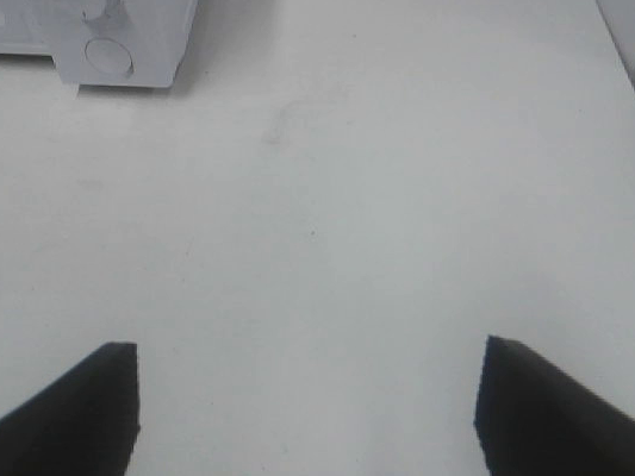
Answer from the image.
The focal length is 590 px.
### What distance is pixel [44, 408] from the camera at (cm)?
about 8.8 cm

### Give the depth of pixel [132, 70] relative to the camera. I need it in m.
about 0.483 m

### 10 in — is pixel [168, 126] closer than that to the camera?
no

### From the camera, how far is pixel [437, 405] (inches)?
about 14.2 in

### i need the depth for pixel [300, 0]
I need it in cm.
about 60.0 cm

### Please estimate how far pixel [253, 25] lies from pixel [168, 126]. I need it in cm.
about 15.3 cm

